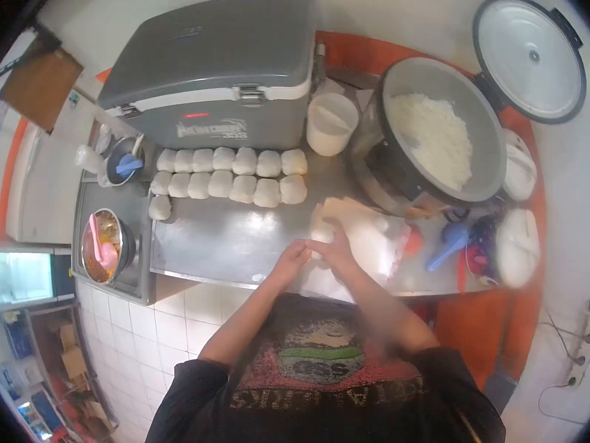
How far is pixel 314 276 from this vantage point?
61.9 centimetres

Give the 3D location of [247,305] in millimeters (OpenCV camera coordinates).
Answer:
(-100, 177, 446)

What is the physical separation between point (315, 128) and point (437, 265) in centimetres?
58.7

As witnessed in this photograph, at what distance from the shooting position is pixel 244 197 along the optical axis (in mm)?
652

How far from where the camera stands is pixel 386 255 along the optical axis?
2.063 ft

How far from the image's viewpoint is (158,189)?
66.7 centimetres

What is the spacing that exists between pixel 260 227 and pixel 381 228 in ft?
1.20

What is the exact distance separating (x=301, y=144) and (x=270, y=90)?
1.055ft

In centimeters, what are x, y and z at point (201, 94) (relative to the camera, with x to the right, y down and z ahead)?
(-17.9, -23.9, 34.9)

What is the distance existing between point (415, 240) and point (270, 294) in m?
0.48

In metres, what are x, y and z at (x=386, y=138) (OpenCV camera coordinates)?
(0.169, -0.155, 0.375)

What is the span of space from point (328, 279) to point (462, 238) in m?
0.50

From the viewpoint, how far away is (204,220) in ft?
2.17

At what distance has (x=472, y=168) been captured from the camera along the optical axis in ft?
1.54

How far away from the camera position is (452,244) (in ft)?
2.10

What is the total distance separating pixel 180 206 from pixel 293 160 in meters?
0.39

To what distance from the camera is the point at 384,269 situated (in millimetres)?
625

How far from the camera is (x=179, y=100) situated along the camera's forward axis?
1.174ft
